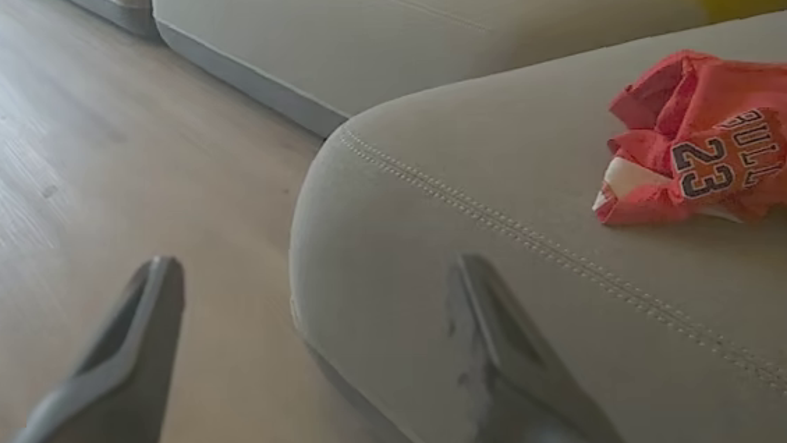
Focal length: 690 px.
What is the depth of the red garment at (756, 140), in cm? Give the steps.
Physical size: about 10.1 cm
Edges: (756, 218), (758, 63)
Size in pixels = sqrt((758 - 756)^2 + (218 - 63)^2) = 155 px
Distance from the camera = focal length * physical size / size in pixels = 690 * 10.1 / 155 = 45.0 cm
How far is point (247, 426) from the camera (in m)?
0.74
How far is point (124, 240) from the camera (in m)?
1.02
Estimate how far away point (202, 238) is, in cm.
104.4
